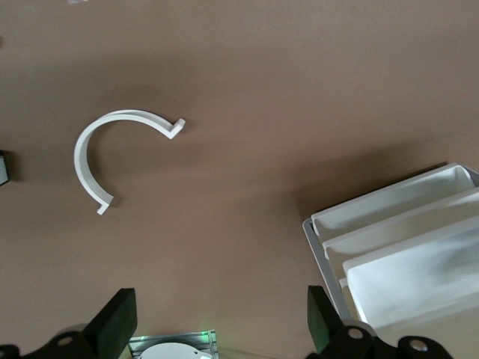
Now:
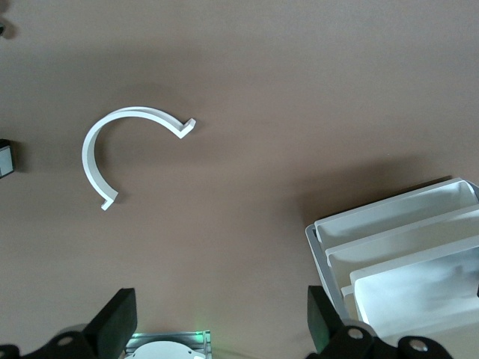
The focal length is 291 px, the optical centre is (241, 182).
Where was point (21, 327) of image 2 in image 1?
[27, 336]
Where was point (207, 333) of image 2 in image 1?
[212, 333]
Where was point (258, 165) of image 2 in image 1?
[251, 161]
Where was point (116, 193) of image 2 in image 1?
[111, 197]
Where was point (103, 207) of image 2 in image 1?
[99, 212]
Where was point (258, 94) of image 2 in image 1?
[245, 90]
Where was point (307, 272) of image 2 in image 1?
[307, 266]
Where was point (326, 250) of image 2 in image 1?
[323, 243]
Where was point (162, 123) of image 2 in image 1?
[151, 124]
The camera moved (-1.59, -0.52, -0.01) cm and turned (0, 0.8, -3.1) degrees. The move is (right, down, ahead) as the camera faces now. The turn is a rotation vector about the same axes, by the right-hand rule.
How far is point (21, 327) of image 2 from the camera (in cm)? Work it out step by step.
In image 1: (27, 336)
Lens distortion: small
With the camera's turn undone = (27, 336) rotated by (0, -0.8, 3.1) degrees = (13, 326)
Shift in x = 13 - 21 = -8 px, too small to triangulate
Estimated depth ≈ 59.1 cm
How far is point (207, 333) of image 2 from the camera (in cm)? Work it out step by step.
In image 1: (212, 333)
Lens distortion: small
With the camera's turn undone = (212, 333) rotated by (0, -0.8, 3.1) degrees = (200, 331)
Shift in x = 200 - 207 = -7 px, too small to triangulate
Estimated depth ≈ 63.9 cm
